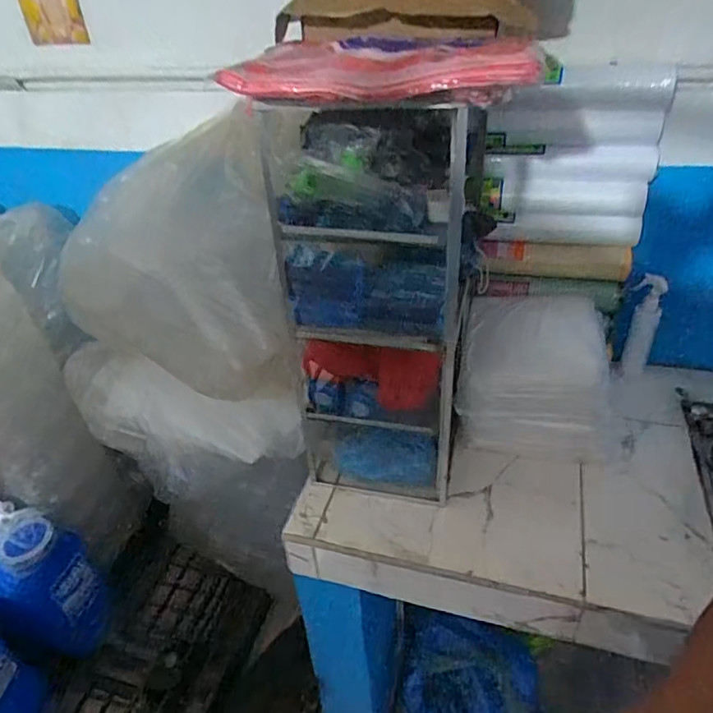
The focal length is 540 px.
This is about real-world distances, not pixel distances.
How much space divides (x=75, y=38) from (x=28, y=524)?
110.9 centimetres

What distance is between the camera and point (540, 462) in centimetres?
95.4

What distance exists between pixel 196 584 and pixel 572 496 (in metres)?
1.213

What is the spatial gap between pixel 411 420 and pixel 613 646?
0.436 m

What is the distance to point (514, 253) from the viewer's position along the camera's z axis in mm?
1136

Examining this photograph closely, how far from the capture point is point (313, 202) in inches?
26.35

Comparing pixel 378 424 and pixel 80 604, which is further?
pixel 80 604

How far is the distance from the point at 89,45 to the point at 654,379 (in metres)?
1.413

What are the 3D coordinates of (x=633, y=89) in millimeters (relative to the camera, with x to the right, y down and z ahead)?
(510, -491, 1003)

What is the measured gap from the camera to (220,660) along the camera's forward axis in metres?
1.582

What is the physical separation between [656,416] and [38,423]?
143.3cm

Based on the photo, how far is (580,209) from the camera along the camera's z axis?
1107mm

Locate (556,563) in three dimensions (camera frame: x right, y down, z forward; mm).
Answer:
(302, 312, 823)

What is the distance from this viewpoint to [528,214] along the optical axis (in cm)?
110.6

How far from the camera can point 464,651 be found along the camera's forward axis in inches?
48.19

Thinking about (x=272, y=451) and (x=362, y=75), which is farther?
(x=272, y=451)

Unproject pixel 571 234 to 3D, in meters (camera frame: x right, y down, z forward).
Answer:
(0.444, -0.252, 1.125)

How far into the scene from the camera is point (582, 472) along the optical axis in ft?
3.098

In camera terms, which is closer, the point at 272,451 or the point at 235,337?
the point at 235,337

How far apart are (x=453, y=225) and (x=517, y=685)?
102.7cm

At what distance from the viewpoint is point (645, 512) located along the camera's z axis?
888 mm

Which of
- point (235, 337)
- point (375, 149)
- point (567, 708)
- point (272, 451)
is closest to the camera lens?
point (375, 149)

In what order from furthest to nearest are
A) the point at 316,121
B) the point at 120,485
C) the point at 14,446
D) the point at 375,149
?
the point at 120,485 > the point at 14,446 > the point at 375,149 > the point at 316,121
